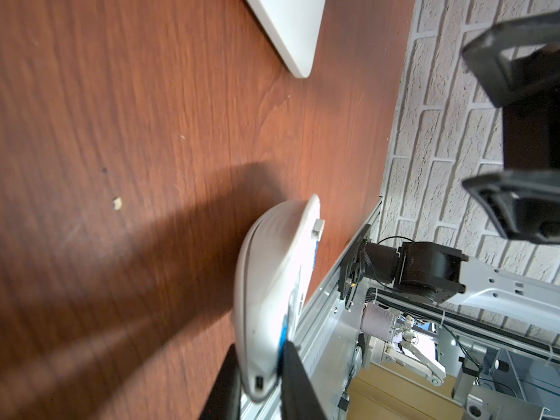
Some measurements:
depth from camera for the surface at (185, 373)
Tell me briefly. Maybe 0.107 metres.
What distance is there between the surface at (240, 171) and the surface at (200, 54)? Answer in a sentence. It's about 0.048 metres.
Guess how far the surface at (240, 171) is from the lens. Answer in a sentence. It's 0.116 metres away.
